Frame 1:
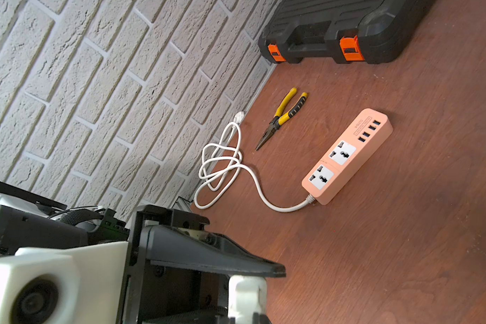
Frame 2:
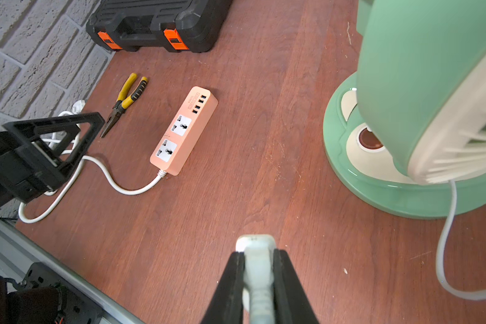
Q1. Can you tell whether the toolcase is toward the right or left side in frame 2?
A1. Left

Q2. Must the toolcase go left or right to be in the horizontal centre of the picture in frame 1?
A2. Left

